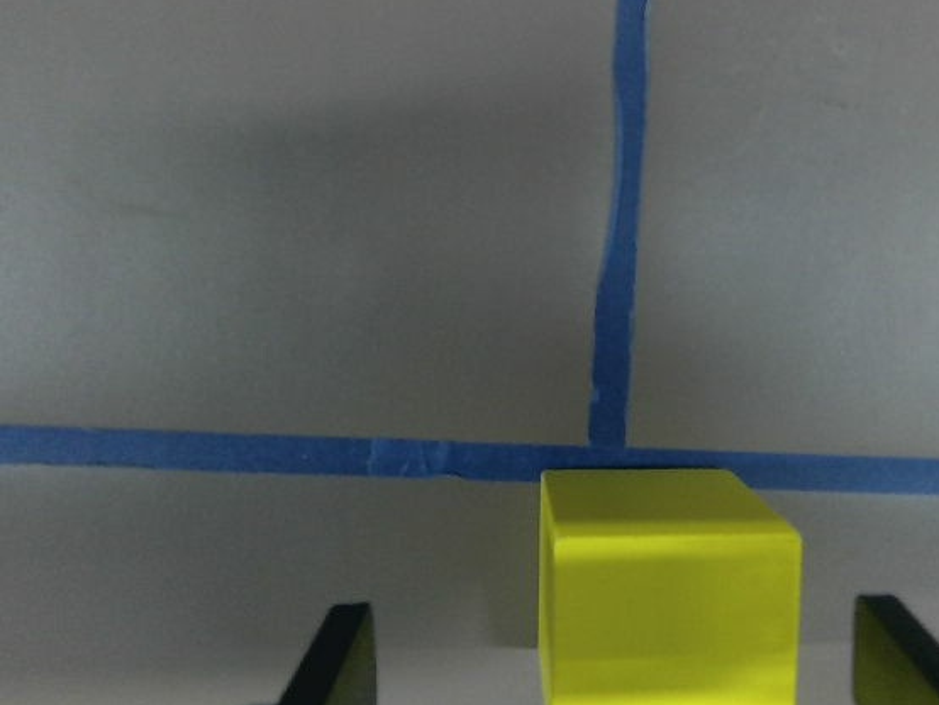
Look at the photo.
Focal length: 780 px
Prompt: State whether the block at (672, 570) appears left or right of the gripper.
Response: Right

